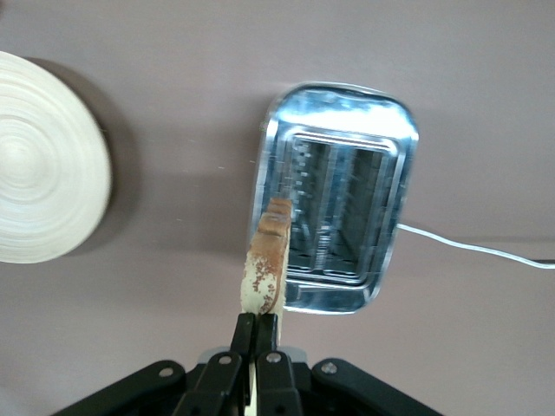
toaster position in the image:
334,217
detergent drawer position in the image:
not in view
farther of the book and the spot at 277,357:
not in frame
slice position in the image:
266,264
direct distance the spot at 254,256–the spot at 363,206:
9.6 inches
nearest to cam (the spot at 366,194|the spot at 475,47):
the spot at 366,194
